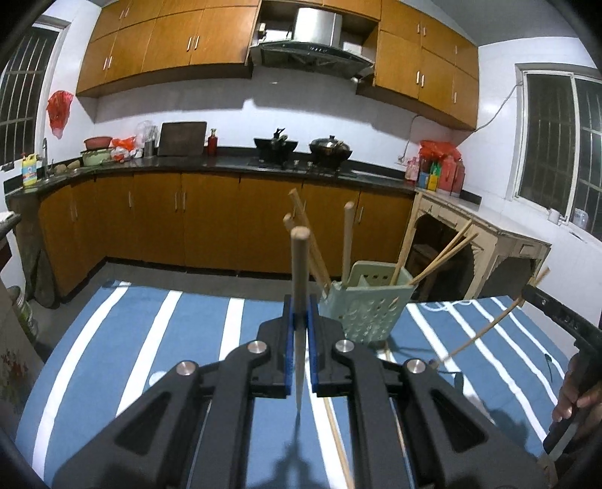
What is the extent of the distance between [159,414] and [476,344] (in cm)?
58.3

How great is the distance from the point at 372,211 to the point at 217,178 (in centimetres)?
103.1

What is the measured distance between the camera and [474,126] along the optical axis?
1.48 meters

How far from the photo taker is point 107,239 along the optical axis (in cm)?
133.7

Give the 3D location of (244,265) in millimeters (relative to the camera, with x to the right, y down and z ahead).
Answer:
(-392, 144, 1581)

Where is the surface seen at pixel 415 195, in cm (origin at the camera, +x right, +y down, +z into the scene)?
(79.8, -34.5, 143.6)

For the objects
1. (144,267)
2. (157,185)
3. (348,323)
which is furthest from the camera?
(144,267)

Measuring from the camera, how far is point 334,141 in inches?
58.92

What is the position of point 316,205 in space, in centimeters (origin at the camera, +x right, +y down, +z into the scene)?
(9.8, -24.9, 145.2)

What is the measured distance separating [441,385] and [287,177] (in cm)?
138.7

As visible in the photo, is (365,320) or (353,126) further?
(353,126)

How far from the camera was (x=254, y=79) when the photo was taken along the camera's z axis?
4.989 feet

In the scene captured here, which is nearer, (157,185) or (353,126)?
(157,185)

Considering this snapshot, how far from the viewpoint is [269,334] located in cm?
9.2

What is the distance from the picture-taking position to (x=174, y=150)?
1610 millimetres

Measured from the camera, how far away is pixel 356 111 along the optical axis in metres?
1.72

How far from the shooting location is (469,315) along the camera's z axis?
0.48 metres

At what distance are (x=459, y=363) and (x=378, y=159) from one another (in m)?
1.93

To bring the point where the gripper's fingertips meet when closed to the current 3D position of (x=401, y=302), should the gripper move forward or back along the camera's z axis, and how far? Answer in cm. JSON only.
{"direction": "forward", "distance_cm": 19.0}

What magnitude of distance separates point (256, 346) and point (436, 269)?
141.4 cm

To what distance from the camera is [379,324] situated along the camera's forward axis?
33.9 centimetres

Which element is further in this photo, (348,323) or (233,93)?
(233,93)

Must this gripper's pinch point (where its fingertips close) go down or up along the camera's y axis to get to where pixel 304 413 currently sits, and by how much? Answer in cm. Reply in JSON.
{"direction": "down", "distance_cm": 18.9}

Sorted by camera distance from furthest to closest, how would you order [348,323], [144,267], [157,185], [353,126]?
[353,126] > [144,267] > [157,185] > [348,323]

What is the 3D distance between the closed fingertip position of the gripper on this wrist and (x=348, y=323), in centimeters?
22.1

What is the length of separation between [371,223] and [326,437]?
4.796 ft

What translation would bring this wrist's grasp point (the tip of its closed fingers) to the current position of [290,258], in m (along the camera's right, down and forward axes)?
(-0.073, 0.058, 1.465)
